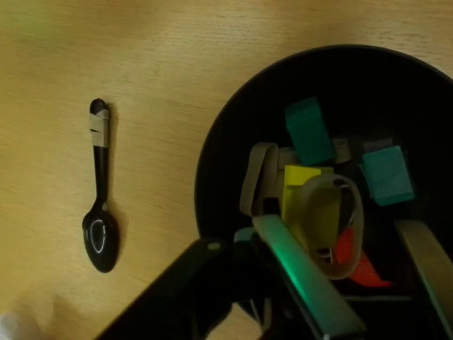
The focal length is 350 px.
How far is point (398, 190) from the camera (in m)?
0.210
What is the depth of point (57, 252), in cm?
32.9
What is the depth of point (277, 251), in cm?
11.1
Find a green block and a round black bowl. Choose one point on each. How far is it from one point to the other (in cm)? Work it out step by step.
Green block: pixel (386, 173), depth ≈ 21.3 cm
Round black bowl: pixel (389, 98), depth ≈ 22.2 cm
Gap in the image plane ≈ 4.8 cm
Depth gap = 22.2 - 21.3 = 0.9 cm
Straight-line distance = sqrt(gap in the image plane^2 + depth gap^2) = sqrt(4.8^2 + 0.9^2) = 4.9 cm
